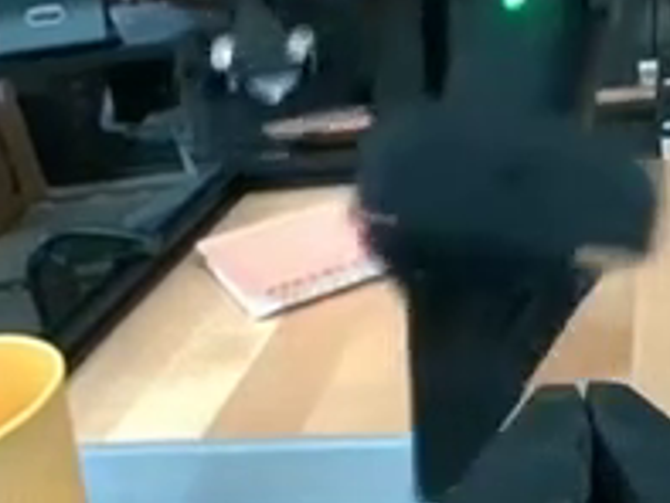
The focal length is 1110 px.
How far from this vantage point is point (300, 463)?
435mm

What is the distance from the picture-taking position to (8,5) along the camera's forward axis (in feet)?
7.017

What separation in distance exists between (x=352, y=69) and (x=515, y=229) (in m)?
0.074

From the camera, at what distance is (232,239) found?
2.415ft

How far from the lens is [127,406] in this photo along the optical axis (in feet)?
1.836

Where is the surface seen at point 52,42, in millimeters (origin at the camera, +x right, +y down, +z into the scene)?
(-516, -390, 2122)

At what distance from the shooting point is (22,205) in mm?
3552

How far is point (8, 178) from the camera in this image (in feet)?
11.557

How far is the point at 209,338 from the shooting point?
61.7 cm

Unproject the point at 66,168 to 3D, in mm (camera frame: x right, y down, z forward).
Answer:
(-844, -269, 3660)

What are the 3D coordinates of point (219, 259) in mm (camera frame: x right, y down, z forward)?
(-70, 5, 707)

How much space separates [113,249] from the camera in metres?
0.694

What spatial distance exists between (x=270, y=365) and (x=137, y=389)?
0.068 metres

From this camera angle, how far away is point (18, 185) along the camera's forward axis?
3551 millimetres
